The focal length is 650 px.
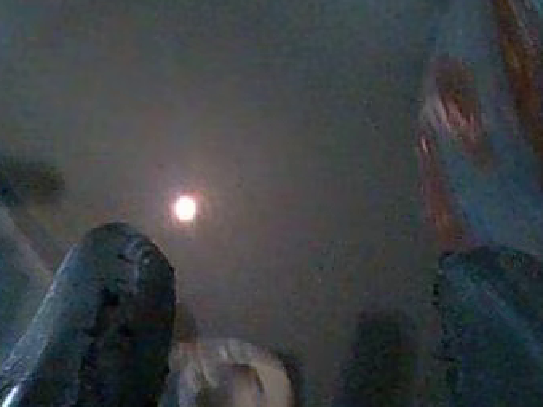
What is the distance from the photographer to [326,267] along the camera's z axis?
15.6cm

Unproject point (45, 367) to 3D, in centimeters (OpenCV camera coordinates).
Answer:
(-2.3, 1.7, 6.6)

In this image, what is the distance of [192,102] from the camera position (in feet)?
0.570

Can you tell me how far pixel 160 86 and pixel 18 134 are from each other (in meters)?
0.040

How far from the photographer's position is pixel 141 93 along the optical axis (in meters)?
0.174

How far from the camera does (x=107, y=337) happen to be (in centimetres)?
7.2

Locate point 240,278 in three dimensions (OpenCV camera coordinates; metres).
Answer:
(-0.008, 0.018, 0.155)

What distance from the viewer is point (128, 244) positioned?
87mm

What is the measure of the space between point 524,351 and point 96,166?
0.401 ft

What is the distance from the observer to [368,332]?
5.89 inches

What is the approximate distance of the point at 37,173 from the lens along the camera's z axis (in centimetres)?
16.5

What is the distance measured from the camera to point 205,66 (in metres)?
0.177

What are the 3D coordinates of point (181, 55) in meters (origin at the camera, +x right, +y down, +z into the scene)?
(-0.025, -0.041, 0.178)

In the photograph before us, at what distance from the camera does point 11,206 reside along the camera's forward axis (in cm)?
16.2
